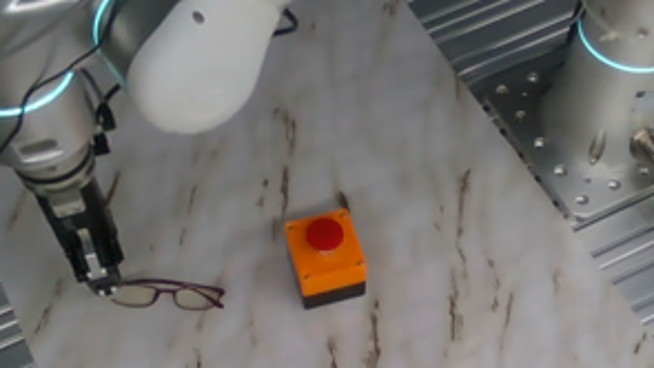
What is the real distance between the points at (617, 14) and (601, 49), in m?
0.055
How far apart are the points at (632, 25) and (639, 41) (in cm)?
2.2
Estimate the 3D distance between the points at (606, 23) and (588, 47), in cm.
4.8
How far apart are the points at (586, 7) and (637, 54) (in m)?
0.073
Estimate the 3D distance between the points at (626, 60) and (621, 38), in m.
0.030
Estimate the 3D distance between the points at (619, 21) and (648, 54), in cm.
5.3
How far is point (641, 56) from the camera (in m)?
1.066
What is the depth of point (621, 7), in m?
1.023
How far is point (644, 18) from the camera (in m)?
1.021
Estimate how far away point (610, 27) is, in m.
1.051
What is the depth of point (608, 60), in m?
1.086
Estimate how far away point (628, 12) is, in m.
1.022
